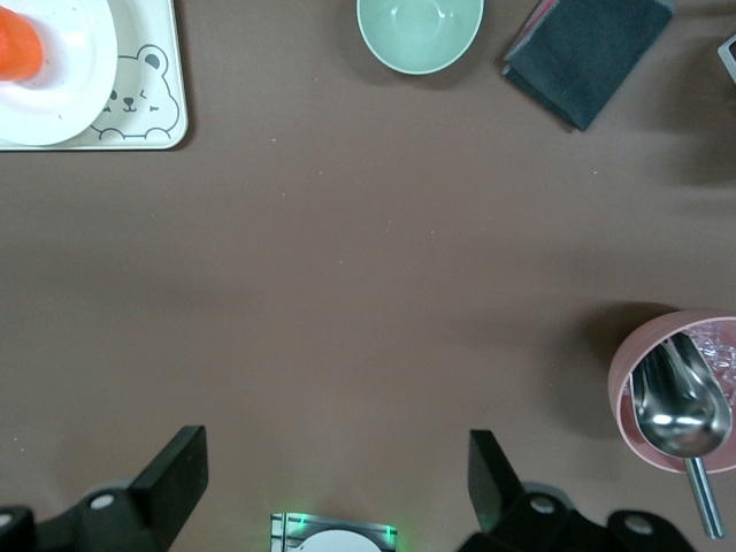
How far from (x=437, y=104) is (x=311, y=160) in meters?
0.158

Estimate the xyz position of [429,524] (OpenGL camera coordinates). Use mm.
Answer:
(90, -378, -676)

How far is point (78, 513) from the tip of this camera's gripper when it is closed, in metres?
0.084

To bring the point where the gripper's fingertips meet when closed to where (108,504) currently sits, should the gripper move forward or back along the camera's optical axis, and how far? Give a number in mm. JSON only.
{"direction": "back", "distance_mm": 60}

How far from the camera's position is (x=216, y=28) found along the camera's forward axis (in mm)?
486

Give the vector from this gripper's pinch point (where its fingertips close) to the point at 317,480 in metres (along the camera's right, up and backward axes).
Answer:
(-0.068, -0.243, -0.499)

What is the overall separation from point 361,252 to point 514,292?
19.8 cm

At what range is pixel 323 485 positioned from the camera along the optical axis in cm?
66.5

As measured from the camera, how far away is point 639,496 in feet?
2.092

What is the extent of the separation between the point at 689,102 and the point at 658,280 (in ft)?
0.666

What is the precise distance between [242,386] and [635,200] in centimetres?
55.5

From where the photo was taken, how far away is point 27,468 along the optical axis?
68.7 centimetres

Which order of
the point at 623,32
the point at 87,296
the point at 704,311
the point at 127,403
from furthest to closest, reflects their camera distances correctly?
the point at 127,403, the point at 87,296, the point at 704,311, the point at 623,32

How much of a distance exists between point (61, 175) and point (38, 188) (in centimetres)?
3.7

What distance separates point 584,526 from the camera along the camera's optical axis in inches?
4.14

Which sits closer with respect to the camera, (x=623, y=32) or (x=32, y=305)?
(x=623, y=32)

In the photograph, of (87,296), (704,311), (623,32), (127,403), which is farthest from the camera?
(127,403)

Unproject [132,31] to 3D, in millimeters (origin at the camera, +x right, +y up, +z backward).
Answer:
(-264, 274, -489)

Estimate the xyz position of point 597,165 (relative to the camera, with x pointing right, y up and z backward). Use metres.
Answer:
(0.259, 0.129, -0.506)

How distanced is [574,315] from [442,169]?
251mm

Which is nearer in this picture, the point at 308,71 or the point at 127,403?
the point at 308,71

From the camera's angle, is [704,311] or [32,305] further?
[32,305]

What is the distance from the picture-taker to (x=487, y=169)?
515mm

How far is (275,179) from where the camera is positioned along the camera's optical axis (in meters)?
0.533

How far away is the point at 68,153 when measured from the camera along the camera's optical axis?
1.760ft

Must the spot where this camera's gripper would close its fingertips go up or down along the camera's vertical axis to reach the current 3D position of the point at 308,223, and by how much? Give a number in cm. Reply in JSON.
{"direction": "up", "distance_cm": 12.6}

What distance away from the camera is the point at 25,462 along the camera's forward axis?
0.683 meters
